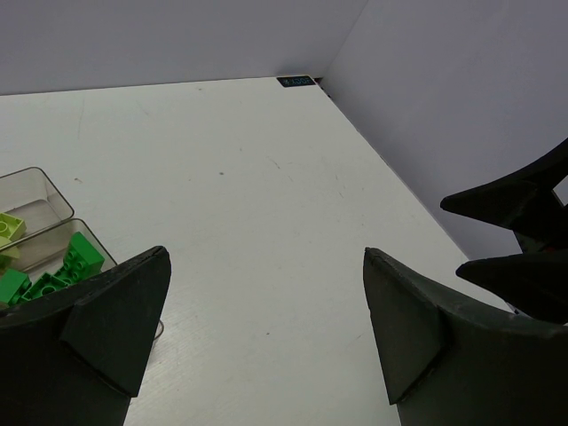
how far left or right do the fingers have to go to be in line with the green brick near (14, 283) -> Approximately 253mm to the left.
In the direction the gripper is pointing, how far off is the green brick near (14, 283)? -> 79mm along the approach axis.
